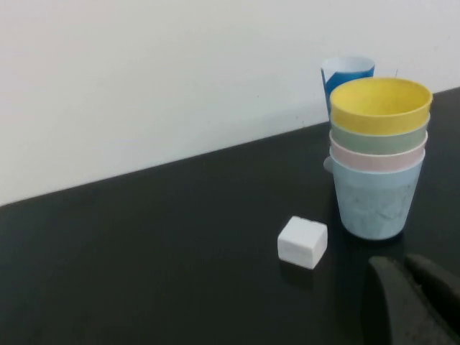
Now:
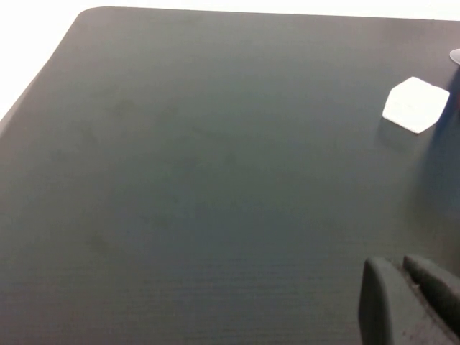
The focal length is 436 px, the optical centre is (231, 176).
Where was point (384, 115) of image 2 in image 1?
[280, 258]
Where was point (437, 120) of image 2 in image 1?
[325, 250]
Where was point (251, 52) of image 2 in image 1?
[151, 217]
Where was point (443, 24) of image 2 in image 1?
[312, 131]
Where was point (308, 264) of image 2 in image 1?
out of view
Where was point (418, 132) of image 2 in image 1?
[312, 268]
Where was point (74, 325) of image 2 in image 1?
out of view
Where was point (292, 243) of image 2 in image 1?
out of view
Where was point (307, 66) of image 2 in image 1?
[205, 218]
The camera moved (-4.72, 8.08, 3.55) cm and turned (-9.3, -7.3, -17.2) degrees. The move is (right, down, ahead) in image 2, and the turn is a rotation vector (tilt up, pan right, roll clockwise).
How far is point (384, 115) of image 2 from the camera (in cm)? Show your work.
In image 1: (280, 258)
Lens distortion: small
With the camera's turn undone = (280, 258) rotated by (9.3, 7.3, 17.2) degrees = (319, 207)
Shift in y = 207 - 115 = 92 px
Pixels from centre = 207 - 176 = 31 px
Depth = (focal length * move down - pixels from centre * move ahead) / shift = (436 * 8.08 - 31 * 3.55) / 92 = (3522.88 - 110.05) / 92 = 3412.83 / 92 = 37.1 cm
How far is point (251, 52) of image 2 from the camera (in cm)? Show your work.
In image 1: (151, 217)
Lens distortion: small
With the camera's turn undone = (151, 217) rotated by (9.3, 7.3, 17.2) degrees = (209, 130)
Shift in y = 130 - 52 = 78 px
Pixels from centre = 130 - 176 = -46 px
Depth = (focal length * move down - pixels from centre * move ahead) / shift = (436 * 8.08 - (-46) * 3.55) / 78 = (3522.88 - (-163.3)) / 78 = 3686.18 / 78 = 47.3 cm
